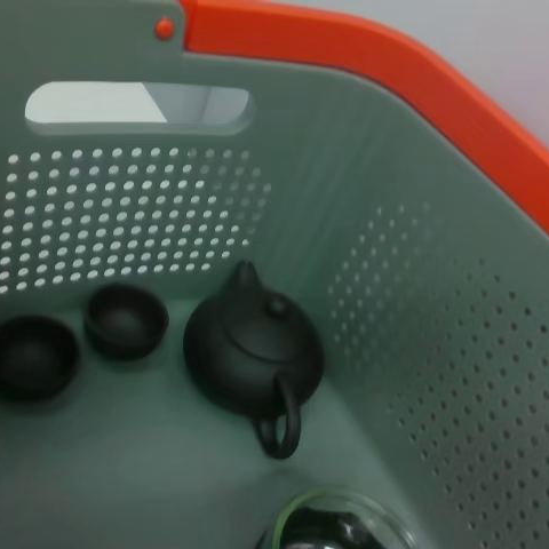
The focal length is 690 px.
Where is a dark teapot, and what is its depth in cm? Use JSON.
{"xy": [252, 349], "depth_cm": 37.6}
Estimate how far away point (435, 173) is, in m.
0.342
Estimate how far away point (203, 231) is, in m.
0.407
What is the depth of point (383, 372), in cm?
39.4
